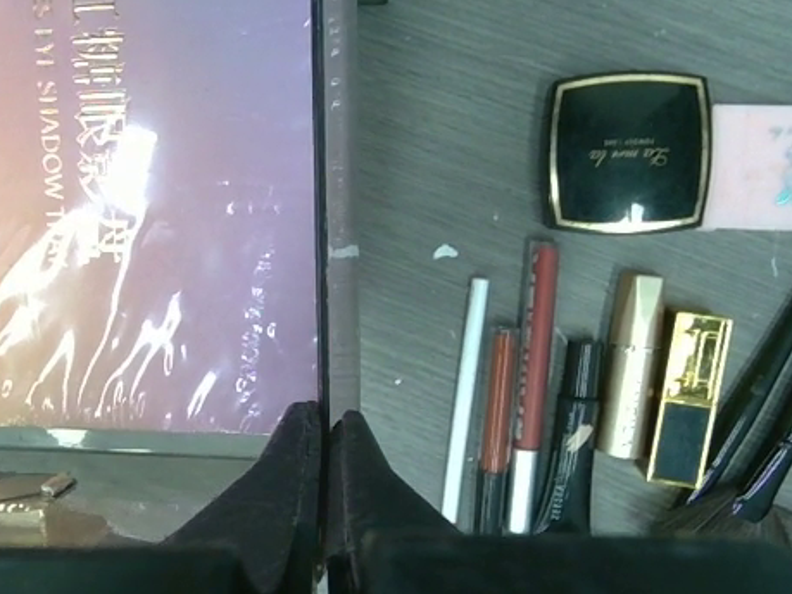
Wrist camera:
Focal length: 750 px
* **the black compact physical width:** 65 millimetres
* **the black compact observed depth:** 306 millimetres
